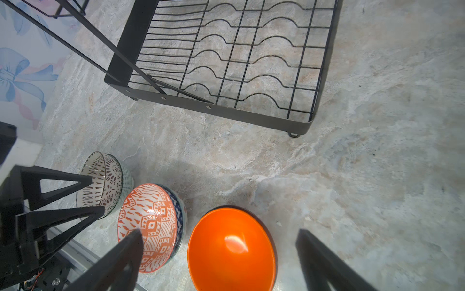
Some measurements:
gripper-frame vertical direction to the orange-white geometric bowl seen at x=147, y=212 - Down.
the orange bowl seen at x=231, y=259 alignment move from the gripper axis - Right: 1.9 centimetres / down: 15.4 centimetres.
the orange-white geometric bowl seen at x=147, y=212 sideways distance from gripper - Left: 12.8 centimetres.
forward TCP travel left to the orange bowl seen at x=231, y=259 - 7.8 centimetres.
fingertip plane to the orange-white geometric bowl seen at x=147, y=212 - 15.2 centimetres.
